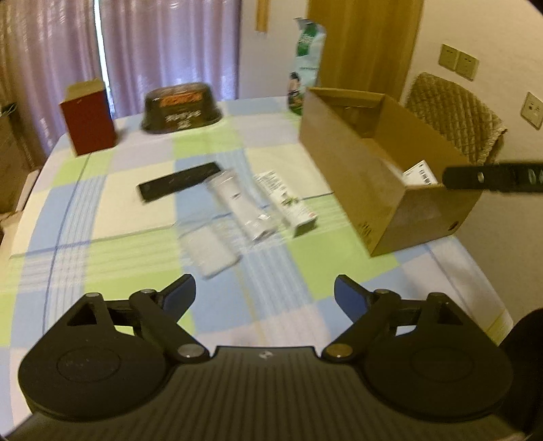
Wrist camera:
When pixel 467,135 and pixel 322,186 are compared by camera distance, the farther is pixel 467,135.
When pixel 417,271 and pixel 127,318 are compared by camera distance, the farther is pixel 417,271.
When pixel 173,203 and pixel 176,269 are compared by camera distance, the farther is pixel 173,203.
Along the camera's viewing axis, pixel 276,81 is 924 millimetres out.
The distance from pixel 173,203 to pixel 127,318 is 331 millimetres.
